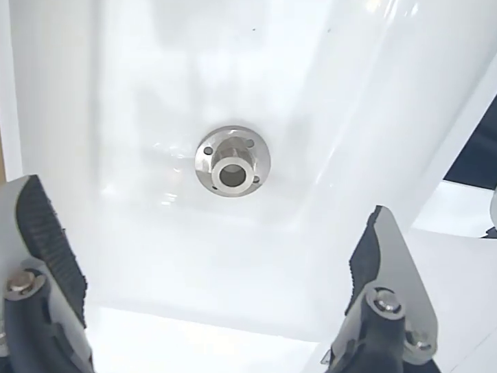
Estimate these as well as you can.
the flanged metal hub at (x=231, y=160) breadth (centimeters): 6
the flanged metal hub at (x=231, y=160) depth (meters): 0.22
